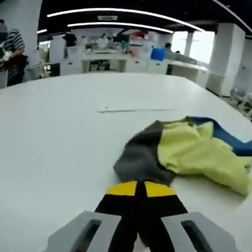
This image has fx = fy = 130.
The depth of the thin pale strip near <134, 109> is 45.5 cm.
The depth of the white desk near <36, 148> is 27.4 cm.
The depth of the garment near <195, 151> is 23.8 cm.
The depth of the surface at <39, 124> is 35.4 cm.
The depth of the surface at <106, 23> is 476.6 cm.
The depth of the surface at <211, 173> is 19.7 cm.
